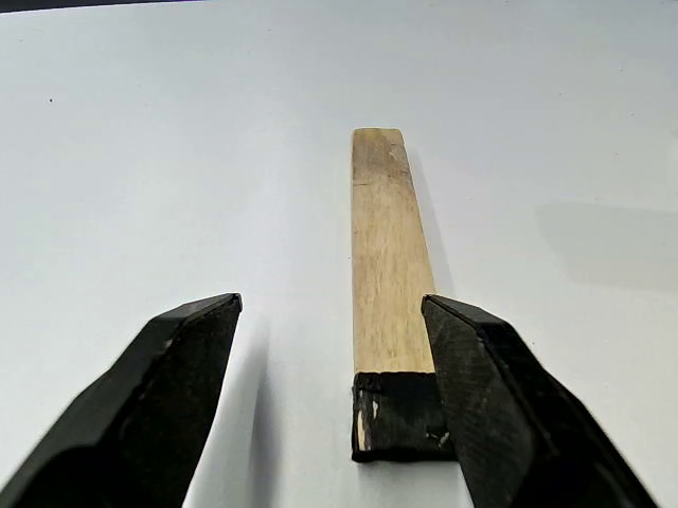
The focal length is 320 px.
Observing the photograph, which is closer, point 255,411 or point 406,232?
point 255,411

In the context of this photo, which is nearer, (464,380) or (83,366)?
(464,380)

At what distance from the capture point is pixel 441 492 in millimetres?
82

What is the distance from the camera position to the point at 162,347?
0.208 feet

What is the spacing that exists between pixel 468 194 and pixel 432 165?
0.083 feet

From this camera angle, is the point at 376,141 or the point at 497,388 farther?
the point at 376,141

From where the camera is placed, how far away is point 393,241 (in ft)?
0.395

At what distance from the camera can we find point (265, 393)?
10.0 cm

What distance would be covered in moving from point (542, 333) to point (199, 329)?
0.110 meters

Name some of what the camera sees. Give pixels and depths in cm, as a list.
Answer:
- thin stick [389,266]: 11.2 cm

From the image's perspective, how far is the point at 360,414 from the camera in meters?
0.087

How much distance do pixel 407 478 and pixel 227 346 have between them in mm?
59

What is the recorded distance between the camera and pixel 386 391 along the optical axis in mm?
90

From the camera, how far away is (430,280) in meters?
0.108

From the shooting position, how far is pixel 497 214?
143mm

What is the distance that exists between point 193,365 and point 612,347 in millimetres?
129

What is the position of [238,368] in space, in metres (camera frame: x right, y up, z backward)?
(-0.032, -0.030, -0.104)

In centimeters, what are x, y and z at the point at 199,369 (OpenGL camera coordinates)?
(-3.2, -2.1, -7.3)
